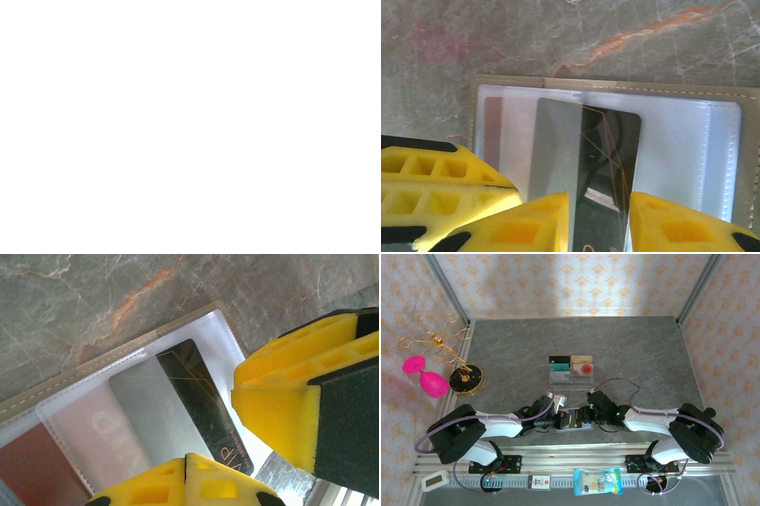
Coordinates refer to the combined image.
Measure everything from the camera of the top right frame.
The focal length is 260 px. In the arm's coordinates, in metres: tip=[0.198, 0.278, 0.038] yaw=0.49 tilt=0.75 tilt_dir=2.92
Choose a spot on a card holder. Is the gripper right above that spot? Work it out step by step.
Card holder: pixel (757, 141)
Going straight down, the gripper lands at: (623, 192)
Gap right in the picture ~ 0.046 m
Gap up in the picture ~ 0.023 m
Picture right, in the arm's axes = (cos(yaw), sin(yaw)) = (cos(0.49), sin(0.49)) = (0.882, 0.471)
Picture up, in the arm's axes = (-sin(yaw), cos(yaw)) = (-0.471, 0.882)
Move = gap right * picture right + gap up * picture up = 0.046 * (0.882, 0.471) + 0.023 * (-0.471, 0.882) = (0.030, 0.042) m
Goal = tip + move = (0.198, 0.278) + (0.030, 0.042) = (0.228, 0.320) m
Distance to move = sqrt(0.030**2 + 0.042**2) = 0.052 m
Lined up (within 0.02 m)? 0.052 >= 0.02, so no
